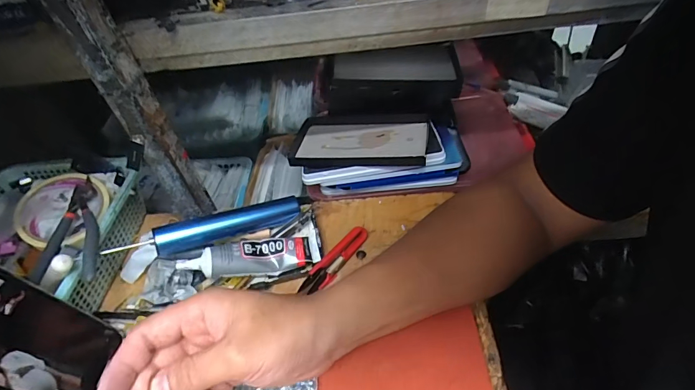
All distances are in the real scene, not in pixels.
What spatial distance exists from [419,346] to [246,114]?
576mm

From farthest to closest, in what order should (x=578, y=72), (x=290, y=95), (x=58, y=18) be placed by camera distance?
(x=290, y=95), (x=578, y=72), (x=58, y=18)

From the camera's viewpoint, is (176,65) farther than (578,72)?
No

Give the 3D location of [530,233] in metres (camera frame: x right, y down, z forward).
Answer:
(0.161, 0.034, 0.342)

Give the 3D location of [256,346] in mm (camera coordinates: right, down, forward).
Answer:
(-55, 93, 240)

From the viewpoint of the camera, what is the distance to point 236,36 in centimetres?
32.6

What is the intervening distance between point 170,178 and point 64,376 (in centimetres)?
19.3

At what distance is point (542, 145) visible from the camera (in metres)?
0.341

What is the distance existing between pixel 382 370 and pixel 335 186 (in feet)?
0.759

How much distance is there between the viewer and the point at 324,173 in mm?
480

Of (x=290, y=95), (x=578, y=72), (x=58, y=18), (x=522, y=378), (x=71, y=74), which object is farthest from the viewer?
(x=290, y=95)

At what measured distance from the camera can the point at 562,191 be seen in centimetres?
32.3

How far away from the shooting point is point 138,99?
344mm

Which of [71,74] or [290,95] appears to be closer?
[71,74]

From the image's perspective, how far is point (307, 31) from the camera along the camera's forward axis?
32.7 cm

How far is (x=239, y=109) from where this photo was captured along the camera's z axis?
771 millimetres

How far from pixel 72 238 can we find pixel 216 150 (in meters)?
0.336

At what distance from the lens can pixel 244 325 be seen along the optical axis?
0.246m

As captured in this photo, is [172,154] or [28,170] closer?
[172,154]

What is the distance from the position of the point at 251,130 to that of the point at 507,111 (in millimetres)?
451

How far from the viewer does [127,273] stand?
0.426 metres

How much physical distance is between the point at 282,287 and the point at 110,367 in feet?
0.615

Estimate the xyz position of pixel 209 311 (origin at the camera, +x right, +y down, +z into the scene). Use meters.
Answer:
(-0.090, 0.076, 0.256)
